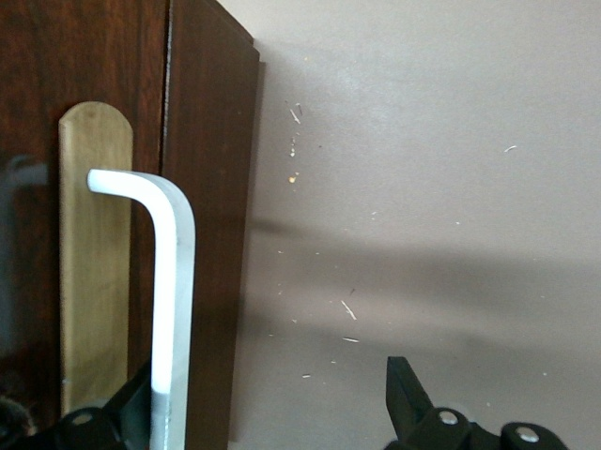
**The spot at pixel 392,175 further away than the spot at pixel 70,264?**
Yes

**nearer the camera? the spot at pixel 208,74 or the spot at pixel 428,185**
spot at pixel 208,74

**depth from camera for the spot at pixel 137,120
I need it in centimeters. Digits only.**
14.3

